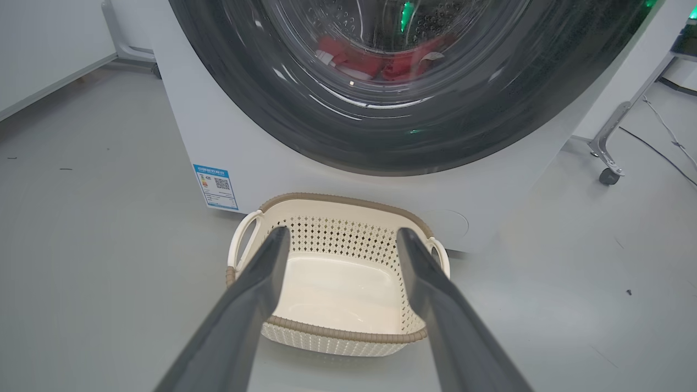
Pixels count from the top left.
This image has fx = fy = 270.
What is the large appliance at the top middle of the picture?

A front-loading washing machine

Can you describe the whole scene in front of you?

A white front-loading washing machine with a dark round door stands on a smooth grey floor, with something red visible through the glass. An empty cream basket sits on the floor in front of it, between my gripper fingers. Parts of metal stands can be seen on either side.

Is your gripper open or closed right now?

My gripper is open, with a wide gap between its two fingers.

Where along the depth axis is the blue label at pixel <216, 186>, counting from the camera? In millimetres, please. No need to be exact. Answer in JSON.

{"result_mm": 490}

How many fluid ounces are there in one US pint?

There are 16 US fluid ounces in one US pint.

